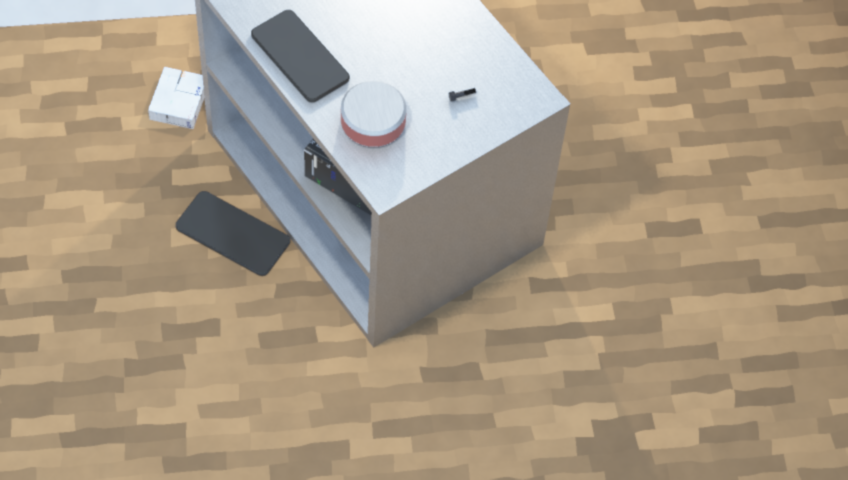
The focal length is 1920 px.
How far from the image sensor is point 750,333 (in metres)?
2.794

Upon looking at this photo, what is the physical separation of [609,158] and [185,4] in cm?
126.0

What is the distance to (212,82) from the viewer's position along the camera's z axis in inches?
110.30

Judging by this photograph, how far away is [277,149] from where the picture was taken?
8.818 feet

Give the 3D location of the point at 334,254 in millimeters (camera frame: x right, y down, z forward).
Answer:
(-131, 21, 2812)

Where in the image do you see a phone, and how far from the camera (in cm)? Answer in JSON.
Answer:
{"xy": [300, 55], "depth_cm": 254.2}

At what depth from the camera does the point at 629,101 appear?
298.8cm

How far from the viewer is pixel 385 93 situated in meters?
2.485

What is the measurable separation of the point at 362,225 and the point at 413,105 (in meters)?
0.205

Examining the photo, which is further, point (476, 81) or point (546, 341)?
point (546, 341)

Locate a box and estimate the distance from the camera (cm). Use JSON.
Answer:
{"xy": [177, 98], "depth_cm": 292.4}

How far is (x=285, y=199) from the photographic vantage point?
2.855 meters

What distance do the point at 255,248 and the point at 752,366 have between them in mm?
741

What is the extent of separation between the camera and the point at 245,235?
2.831m

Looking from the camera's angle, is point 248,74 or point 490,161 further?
point 248,74

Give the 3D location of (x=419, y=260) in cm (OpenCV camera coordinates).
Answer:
(-0.6, 2.8, 261.9)

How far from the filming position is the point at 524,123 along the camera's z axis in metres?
2.512

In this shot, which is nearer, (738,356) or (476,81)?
(476,81)

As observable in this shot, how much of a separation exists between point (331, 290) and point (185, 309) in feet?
0.696
